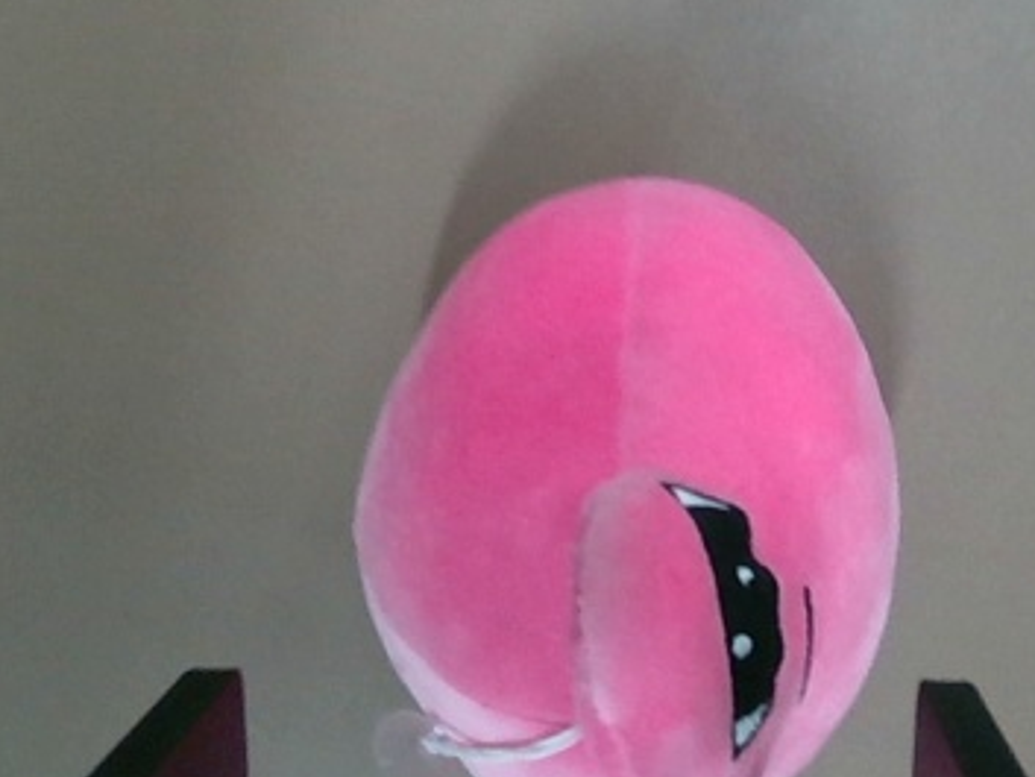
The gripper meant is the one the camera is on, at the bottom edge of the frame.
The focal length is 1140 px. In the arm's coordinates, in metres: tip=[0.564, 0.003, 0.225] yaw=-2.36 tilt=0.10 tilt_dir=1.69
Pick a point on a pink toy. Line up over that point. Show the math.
Pink toy: pixel (628, 491)
Spot straight below the gripper: (606, 646)
Gap right in the image ~ 0.002 m
Gap up in the image ~ 0.021 m
Image right, in the arm's axes = (cos(yaw), sin(yaw)) = (cos(-2.36), sin(-2.36)) = (-0.710, -0.704)
Image up, in the arm's axes = (-sin(yaw), cos(yaw)) = (0.704, -0.710)
Move = gap right * image right + gap up * image up = 0.002 * (-0.710, -0.704) + 0.021 * (0.704, -0.710) = (0.013, -0.016) m
New position = tip + move = (0.564, 0.003) + (0.013, -0.016) = (0.577, -0.013) m
Length of the move = sqrt(0.013**2 + (-0.016)**2) = 0.021 m
Lined up already (within 0.02 m)? 0.021 >= 0.02, so no
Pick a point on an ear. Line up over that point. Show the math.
Ear: pixel (649, 646)
Spot straight below the gripper: (606, 646)
Gap right in the image ~ 0.007 m
Gap up in the image ~ 0.001 m
Image right, in the arm's axes = (cos(yaw), sin(yaw)) = (cos(-2.36), sin(-2.36)) = (-0.710, -0.704)
Image up, in the arm's axes = (-sin(yaw), cos(yaw)) = (0.704, -0.710)
Move = gap right * image right + gap up * image up = 0.007 * (-0.710, -0.704) + 0.001 * (0.704, -0.710) = (-0.004, -0.006) m
New position = tip + move = (0.564, 0.003) + (-0.004, -0.006) = (0.560, -0.003) m
Length of the move = sqrt((-0.004)**2 + (-0.006)**2) = 0.007 m
Lined up already (within 0.02 m)? 0.007 < 0.02, so yes
